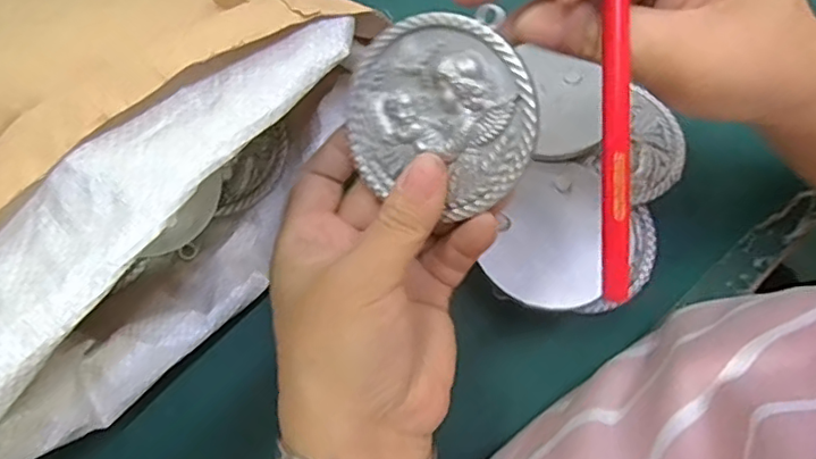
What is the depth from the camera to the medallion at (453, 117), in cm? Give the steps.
Opposite edges: (446, 12), (446, 223)
Real size across the view: about 7.7 cm
Size in the image = 223 - 12 = 211 px
Focal length: about 640 px
Depth = focal length * real size / size in the image = 640 * 7.7 / 211 = 23.4 cm
